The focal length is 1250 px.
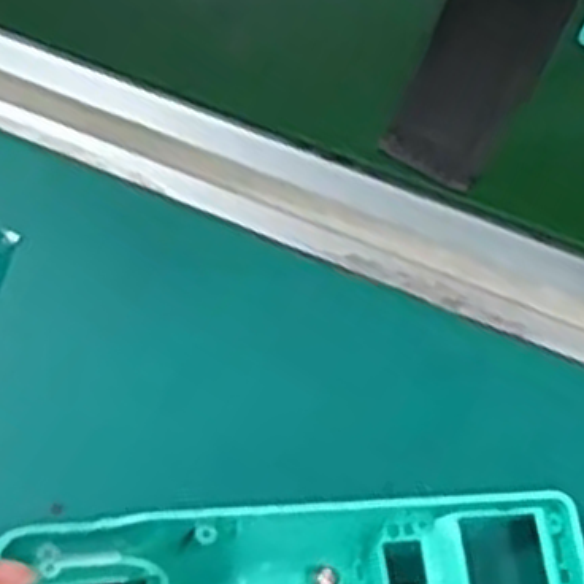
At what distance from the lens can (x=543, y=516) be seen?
0.37m

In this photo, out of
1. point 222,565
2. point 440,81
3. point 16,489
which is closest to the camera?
point 440,81

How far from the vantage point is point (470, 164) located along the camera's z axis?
0.908 feet

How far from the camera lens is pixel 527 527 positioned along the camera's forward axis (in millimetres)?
376

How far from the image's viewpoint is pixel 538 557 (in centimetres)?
37.5

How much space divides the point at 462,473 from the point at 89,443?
0.393 ft

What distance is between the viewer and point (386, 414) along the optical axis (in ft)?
1.33

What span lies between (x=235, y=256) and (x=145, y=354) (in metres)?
0.05

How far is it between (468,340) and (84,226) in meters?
0.14

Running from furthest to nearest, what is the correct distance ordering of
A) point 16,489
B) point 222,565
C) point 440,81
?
1. point 16,489
2. point 222,565
3. point 440,81

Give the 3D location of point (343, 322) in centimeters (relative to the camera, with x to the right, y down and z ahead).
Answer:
(1.7, 1.0, 41.5)

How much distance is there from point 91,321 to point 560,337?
0.16m

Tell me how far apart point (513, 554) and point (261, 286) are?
12.1cm

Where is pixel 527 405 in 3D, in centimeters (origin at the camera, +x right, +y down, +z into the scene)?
(7.7, 3.7, 40.4)

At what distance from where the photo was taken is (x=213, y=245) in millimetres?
428

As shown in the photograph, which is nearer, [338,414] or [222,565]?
[222,565]

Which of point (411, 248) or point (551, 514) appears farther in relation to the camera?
point (411, 248)

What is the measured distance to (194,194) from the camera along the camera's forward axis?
1.429ft

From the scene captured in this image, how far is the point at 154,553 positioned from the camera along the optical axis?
368 mm

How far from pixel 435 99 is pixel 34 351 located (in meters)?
0.19

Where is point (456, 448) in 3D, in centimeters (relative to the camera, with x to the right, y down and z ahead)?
(5.3, 5.0, 40.0)

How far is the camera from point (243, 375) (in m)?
0.41

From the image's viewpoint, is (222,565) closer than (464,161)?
No
